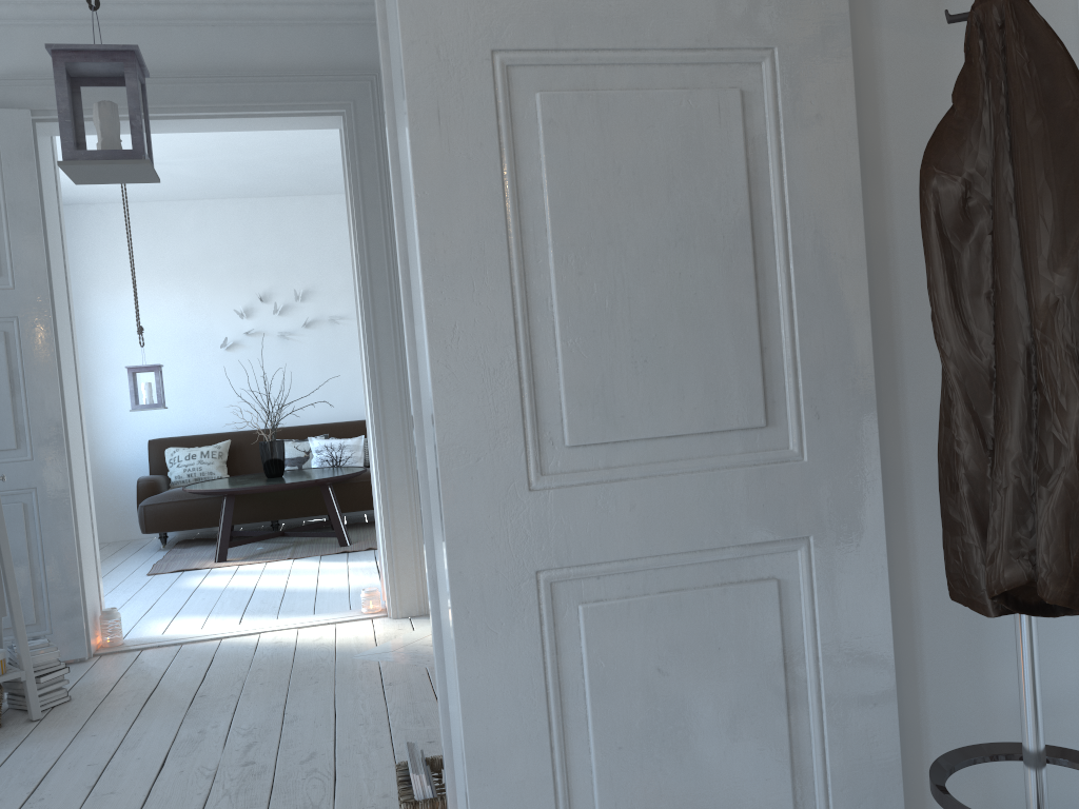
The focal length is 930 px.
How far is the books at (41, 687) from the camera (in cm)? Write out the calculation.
Endpoints: (2, 686), (68, 680)
Physical size ≈ 24.3 cm
Size in the image = √((68 − 2)² + (686 − 680)²) = 66 px
Depth = focal length × physical size ÷ size in the image = 930 × 24.3 ÷ 66 = 342.4 cm
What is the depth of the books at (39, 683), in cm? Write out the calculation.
Endpoints: (3, 685), (65, 678)
Physical size ≈ 23.1 cm
Size in the image = √((65 − 3)² + (685 − 678)²) = 62 px
Depth = focal length × physical size ÷ size in the image = 930 × 23.1 ÷ 62 = 346.5 cm
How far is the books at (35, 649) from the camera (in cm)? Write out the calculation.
Endpoints: (6, 648), (57, 648)
Physical size ≈ 18.9 cm
Size in the image = 57 − 6 = 51 px
Depth = focal length × physical size ÷ size in the image = 930 × 18.9 ÷ 51 = 344.6 cm
